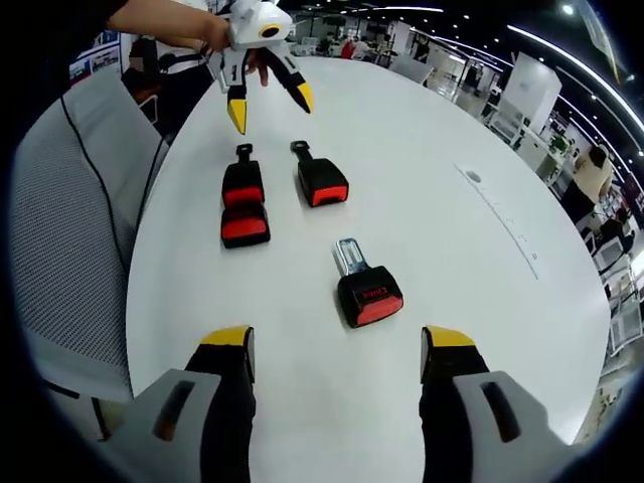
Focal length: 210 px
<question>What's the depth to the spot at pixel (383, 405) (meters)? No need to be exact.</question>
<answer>0.14 meters or so.</answer>
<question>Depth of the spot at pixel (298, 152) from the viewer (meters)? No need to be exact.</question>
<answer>I'd say 0.32 meters.</answer>
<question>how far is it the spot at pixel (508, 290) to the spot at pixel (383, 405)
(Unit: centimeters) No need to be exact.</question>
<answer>approx 25 centimeters</answer>
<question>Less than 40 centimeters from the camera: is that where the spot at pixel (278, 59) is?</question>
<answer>yes</answer>
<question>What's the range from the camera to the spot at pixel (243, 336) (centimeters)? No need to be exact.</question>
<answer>Looks like 9 centimeters.</answer>
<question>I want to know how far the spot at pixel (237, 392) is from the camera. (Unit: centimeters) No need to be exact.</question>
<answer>Close to 6 centimeters.</answer>
